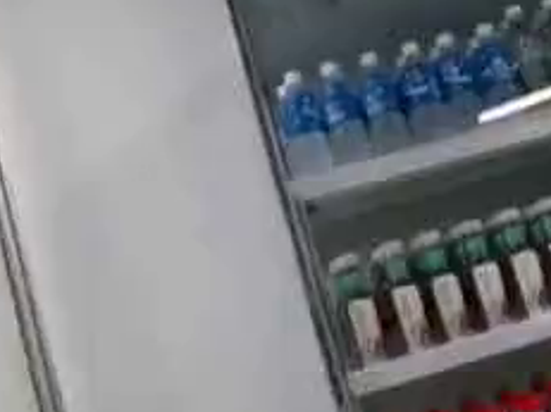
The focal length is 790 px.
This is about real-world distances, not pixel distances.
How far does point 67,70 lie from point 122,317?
24.34 inches

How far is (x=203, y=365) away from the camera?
5.965ft

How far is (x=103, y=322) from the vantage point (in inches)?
73.78

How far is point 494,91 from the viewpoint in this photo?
4.546 ft

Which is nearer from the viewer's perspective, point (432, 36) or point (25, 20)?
point (432, 36)

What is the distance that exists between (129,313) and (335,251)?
1.757ft

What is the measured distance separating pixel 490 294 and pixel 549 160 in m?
0.397

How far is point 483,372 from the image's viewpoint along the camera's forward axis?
4.976 feet

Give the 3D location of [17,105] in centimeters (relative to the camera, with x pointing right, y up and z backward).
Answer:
(-59.0, 22.8, -203.3)

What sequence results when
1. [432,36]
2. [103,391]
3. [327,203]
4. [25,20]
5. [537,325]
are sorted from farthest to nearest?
1. [25,20]
2. [103,391]
3. [432,36]
4. [327,203]
5. [537,325]

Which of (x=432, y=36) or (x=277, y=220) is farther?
(x=277, y=220)

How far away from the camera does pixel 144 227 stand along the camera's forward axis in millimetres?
1920

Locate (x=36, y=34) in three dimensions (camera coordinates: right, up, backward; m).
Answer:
(-0.554, 0.404, -2.078)

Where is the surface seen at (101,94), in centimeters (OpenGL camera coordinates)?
(-39.9, 26.0, -202.1)

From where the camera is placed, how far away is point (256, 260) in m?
1.862

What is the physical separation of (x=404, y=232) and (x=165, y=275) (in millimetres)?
587

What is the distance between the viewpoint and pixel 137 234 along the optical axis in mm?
1918

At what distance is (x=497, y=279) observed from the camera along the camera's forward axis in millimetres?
1271

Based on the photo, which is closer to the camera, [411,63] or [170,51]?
[411,63]

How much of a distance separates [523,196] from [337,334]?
2.111ft

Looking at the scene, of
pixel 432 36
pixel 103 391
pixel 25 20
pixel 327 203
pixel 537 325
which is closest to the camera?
pixel 537 325

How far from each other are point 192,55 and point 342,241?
0.680 metres

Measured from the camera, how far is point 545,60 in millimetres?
1379
